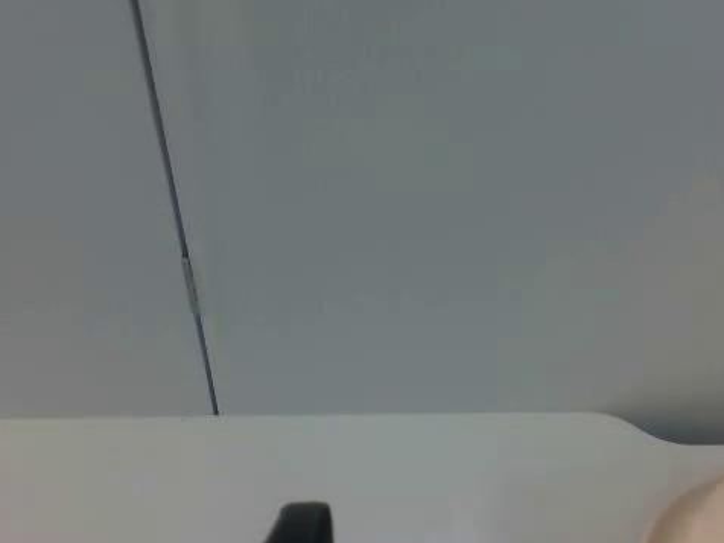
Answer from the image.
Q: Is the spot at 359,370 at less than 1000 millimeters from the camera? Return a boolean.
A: true
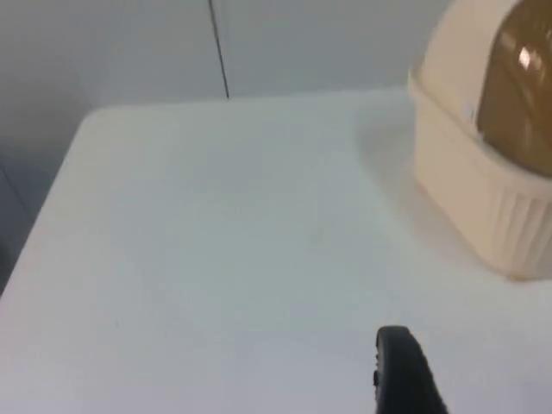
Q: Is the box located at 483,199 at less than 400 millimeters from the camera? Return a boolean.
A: false
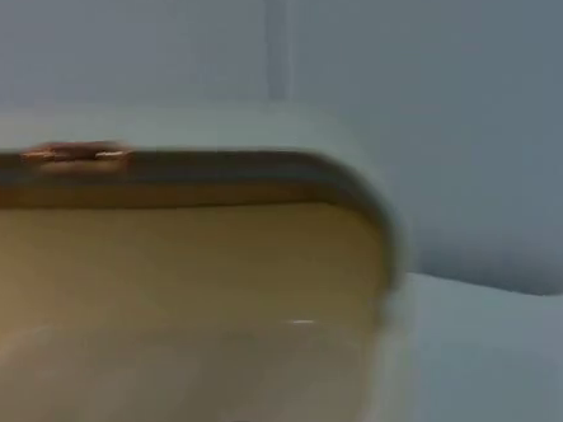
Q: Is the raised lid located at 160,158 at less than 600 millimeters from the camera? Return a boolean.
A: true
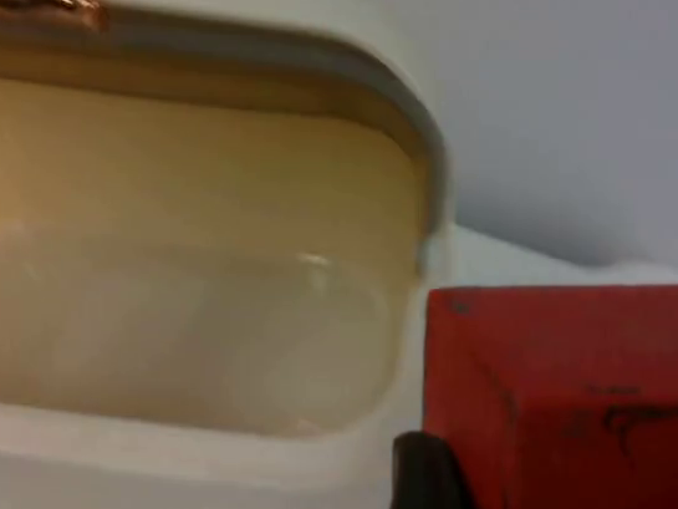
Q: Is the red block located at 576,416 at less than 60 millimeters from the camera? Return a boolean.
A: false
